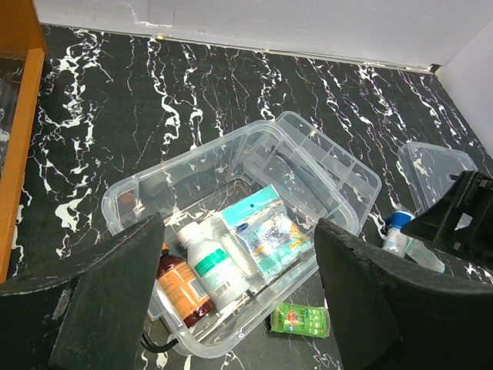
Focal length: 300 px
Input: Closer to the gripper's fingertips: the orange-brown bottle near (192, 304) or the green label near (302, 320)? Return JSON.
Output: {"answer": "orange-brown bottle"}
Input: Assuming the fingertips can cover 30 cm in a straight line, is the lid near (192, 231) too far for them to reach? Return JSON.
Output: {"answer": false}
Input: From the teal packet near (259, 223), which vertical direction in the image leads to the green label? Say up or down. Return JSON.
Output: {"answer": "down"}
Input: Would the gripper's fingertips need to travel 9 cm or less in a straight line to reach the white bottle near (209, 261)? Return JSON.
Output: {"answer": false}
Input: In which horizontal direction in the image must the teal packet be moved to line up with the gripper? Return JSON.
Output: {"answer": "left"}
